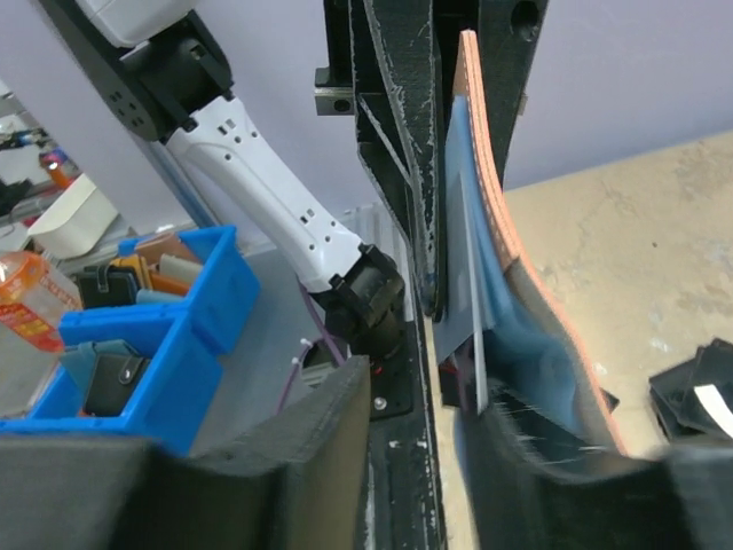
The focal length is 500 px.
Prompt: Looking at this photo, what's the depth of the point at x=298, y=196, in cm? Tell me briefly.
Response: 48.5 centimeters or so.

Prompt: Depth estimate for the point at x=28, y=374, please. Use cm. Answer in a sentence.
Response: It's roughly 224.1 centimeters from the lens.

Prompt: the depth at the point at x=258, y=397, in cm? Tell me briefly.
Response: Roughly 63.1 centimeters.

Prompt: Along the viewing direction, how far away is the point at x=324, y=243, in cm? Answer in a sentence.
Response: The camera is 49.4 centimeters from the point at x=324, y=243.

Prompt: Need depth of the point at x=85, y=204 from the camera. Use cm. Tell me briefly.
Response: 113.3 centimeters.

